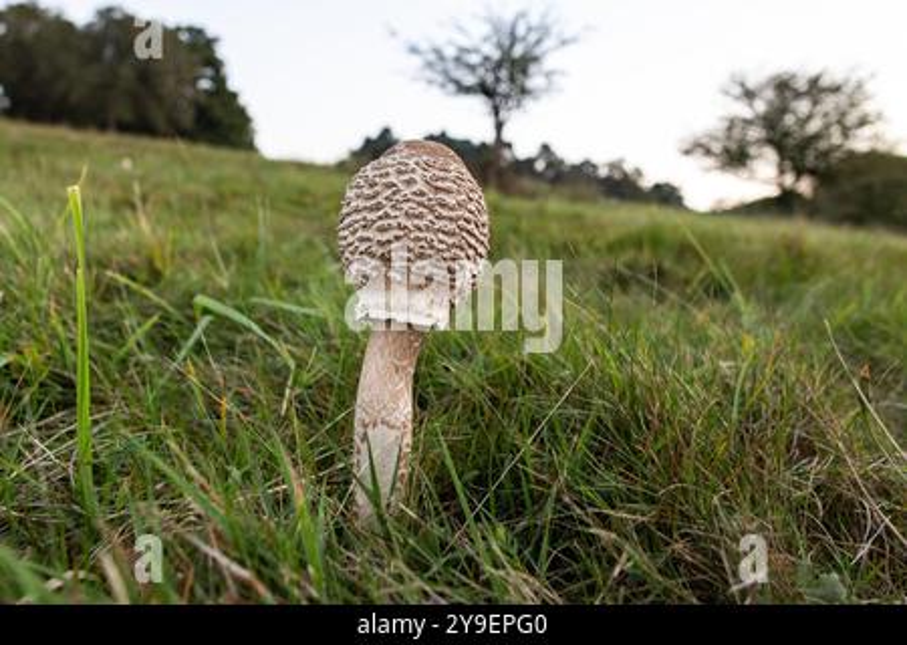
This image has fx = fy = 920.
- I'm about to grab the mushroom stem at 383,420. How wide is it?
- 2.5 centimetres.
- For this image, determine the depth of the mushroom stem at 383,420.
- 39.8 centimetres.
